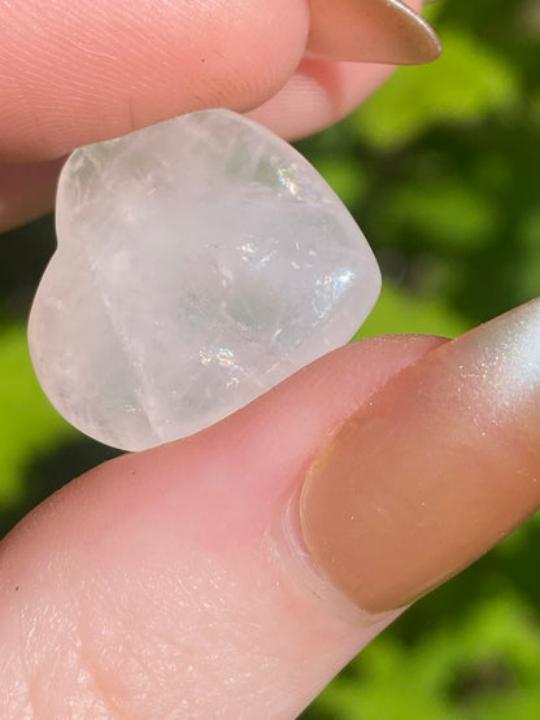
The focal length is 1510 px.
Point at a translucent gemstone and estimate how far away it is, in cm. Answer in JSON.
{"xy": [192, 276], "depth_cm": 9.1}
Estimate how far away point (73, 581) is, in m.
0.090
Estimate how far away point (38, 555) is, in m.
0.091
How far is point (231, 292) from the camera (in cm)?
9.1
